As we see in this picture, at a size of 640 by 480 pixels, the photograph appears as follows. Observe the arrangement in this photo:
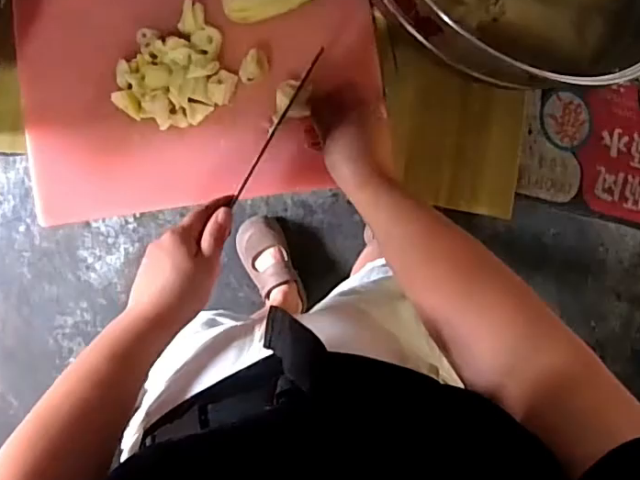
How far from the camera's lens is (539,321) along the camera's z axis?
0.352 m

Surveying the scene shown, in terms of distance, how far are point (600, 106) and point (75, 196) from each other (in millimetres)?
1225

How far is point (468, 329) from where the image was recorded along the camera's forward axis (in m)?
0.375

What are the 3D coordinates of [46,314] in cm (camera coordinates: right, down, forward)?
(-64.4, 17.2, 121.9)

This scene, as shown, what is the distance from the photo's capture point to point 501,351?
357 millimetres

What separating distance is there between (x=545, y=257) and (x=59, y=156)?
1.159 metres

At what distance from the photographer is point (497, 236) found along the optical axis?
1.278 meters

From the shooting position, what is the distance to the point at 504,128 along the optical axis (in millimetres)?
588

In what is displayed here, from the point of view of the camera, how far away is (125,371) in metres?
0.382

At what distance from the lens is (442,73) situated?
22.44 inches

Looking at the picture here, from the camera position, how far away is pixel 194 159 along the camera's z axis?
0.545m

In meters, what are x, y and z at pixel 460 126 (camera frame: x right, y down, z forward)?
(0.151, -0.121, 0.582)

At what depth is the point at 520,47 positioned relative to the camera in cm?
46.5

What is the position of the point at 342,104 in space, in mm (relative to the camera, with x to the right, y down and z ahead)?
(22, -121, 496)
